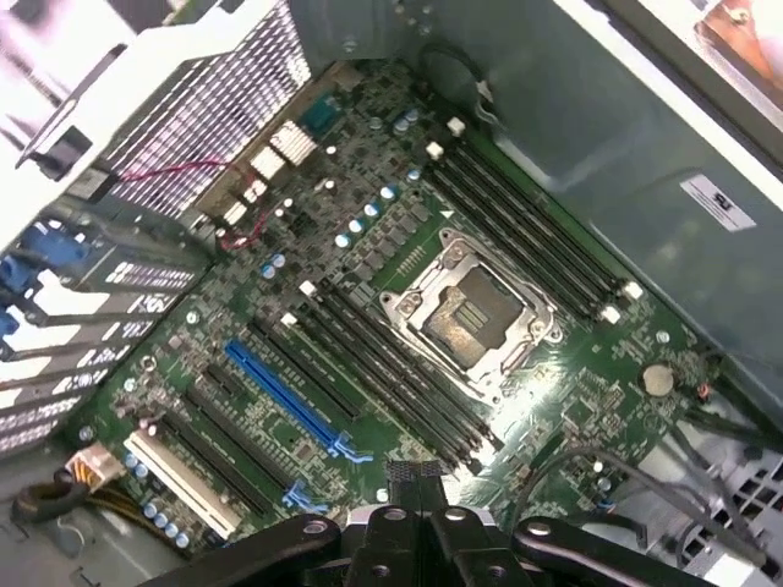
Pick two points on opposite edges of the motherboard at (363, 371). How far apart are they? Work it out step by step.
Physical span ≈ 26.5 cm
Edge pixels: (204, 220), (508, 509)
Apparent span = sqrt((508 - 204)^2 + (509 - 220)^2) = 419 px
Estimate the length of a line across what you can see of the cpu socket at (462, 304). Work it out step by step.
Physical span ≈ 8.6 cm
Edge pixels: (425, 269), (522, 362)
Apparent span = sqrt((522 - 425)^2 + (362 - 269)^2) = 134 px
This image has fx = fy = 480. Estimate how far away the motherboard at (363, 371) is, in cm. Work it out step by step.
Distance = focal length * physical span / apparent span = 480 * 26.5 / 419 = 30.4 cm
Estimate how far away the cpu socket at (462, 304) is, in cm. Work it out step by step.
Distance = focal length * physical span / apparent span = 480 * 8.6 / 134 = 30.8 cm
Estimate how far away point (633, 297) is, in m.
0.294
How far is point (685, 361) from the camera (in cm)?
31.2
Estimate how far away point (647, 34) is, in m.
0.162
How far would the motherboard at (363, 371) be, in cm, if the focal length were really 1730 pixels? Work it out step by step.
Distance = focal length * physical span / apparent span = 1730 * 26.5 / 419 = 109.4 cm
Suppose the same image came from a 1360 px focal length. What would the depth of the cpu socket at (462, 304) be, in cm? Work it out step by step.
Distance = focal length * physical span / apparent span = 1360 * 8.6 / 134 = 87.3 cm
